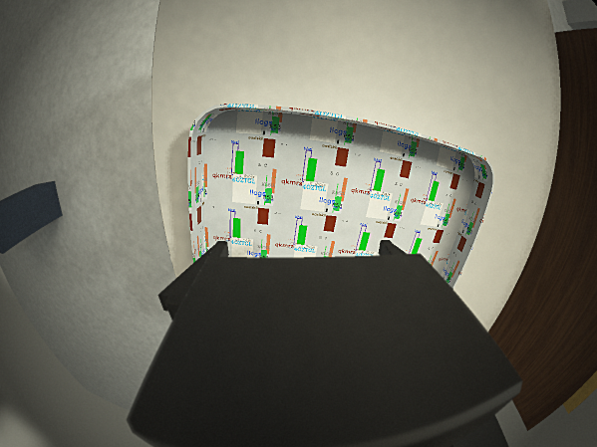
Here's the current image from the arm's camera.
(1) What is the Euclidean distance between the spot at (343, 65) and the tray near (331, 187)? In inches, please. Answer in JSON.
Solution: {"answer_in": 4.3}
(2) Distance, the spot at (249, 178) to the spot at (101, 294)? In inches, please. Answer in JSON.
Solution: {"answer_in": 81.4}
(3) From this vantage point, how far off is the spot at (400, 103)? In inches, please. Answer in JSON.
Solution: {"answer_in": 6.8}
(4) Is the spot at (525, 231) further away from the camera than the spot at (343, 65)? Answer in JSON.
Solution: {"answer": true}
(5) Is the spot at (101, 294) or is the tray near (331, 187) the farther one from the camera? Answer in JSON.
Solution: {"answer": "spot at (101, 294)"}
